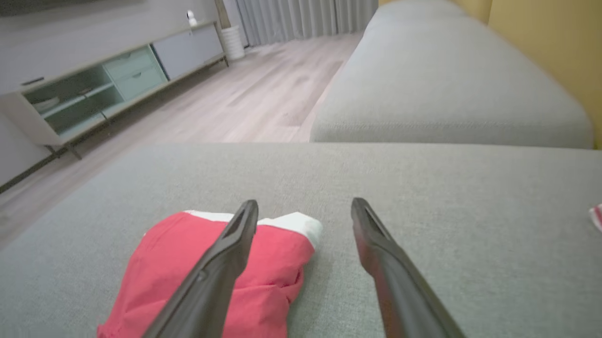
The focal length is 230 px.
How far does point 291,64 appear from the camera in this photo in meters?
2.358

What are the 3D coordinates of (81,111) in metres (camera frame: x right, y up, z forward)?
(-1.558, 0.543, 1.578)

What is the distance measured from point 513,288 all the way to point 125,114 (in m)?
2.793

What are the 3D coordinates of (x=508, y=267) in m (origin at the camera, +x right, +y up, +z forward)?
(0.170, -0.066, 0.184)

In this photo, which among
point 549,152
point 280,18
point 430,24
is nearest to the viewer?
point 549,152

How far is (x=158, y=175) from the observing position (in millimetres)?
415

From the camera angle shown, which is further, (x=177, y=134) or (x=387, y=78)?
(x=177, y=134)

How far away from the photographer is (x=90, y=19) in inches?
68.17

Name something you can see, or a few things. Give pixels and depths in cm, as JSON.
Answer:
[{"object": "low cabinet", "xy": [117, 80], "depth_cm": 172.0}]

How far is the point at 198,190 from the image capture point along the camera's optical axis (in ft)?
1.135

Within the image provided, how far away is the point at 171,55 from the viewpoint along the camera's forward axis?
2.091m

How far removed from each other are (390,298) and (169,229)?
0.221 meters

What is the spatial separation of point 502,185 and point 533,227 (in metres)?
0.061

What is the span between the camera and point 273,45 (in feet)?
11.078

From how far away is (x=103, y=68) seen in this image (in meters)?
1.631

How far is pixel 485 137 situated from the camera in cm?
42.6

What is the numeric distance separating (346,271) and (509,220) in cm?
16.4

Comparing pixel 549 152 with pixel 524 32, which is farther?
pixel 524 32
